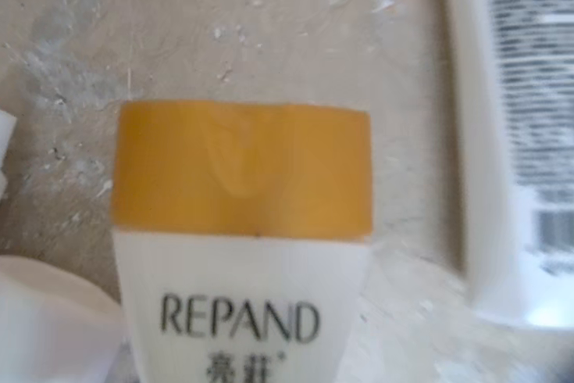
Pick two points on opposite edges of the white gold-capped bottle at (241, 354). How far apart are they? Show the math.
Actual span ≈ 2.9 cm
Edge pixels: (131, 350), (341, 359)
Span in the image = √((341 − 131)² + (359 − 350)²) = 210 px
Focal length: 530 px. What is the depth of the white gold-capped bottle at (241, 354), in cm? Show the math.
Distance = focal length × actual span ÷ span in the image = 530 × 2.9 ÷ 210 = 7.3 cm
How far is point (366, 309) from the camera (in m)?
0.150
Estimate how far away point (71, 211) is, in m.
0.144
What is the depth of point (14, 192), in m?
0.143
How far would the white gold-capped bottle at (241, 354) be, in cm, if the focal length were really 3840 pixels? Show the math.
Distance = focal length × actual span ÷ span in the image = 3840 × 2.9 ÷ 210 = 53.0 cm
